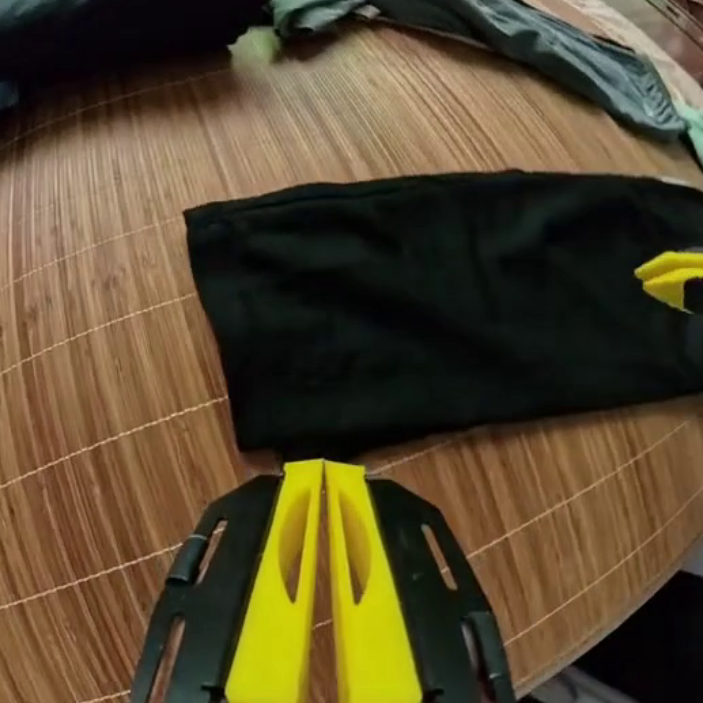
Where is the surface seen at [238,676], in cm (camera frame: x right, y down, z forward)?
(-1.9, 5.5, 4.8)

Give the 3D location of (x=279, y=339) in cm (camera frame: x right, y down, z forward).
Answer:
(-3.3, -0.6, 18.0)

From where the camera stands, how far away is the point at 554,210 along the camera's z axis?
249mm

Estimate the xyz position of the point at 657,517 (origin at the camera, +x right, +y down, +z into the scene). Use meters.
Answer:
(0.215, 0.094, 0.201)

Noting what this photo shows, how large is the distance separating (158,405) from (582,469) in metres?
0.23

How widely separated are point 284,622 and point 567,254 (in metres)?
0.28

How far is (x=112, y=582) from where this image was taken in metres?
0.12

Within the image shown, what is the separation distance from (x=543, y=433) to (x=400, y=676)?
0.18 m

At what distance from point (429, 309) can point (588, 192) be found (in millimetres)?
185

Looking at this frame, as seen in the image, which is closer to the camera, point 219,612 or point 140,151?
point 219,612

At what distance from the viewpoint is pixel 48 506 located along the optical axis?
0.13m

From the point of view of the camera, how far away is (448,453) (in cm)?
18.2

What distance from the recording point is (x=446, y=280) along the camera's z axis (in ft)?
0.71

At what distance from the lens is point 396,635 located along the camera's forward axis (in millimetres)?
59

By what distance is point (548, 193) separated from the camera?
25.9cm

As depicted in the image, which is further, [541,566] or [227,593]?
[541,566]

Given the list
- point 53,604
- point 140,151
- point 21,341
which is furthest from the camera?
point 140,151

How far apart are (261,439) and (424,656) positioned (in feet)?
0.40

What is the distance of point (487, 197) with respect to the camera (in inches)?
9.89

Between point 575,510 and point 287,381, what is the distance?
0.575ft

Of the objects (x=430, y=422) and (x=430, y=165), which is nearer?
(x=430, y=422)

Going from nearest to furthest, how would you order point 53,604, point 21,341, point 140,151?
point 53,604 < point 21,341 < point 140,151

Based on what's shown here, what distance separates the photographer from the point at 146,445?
15.0cm
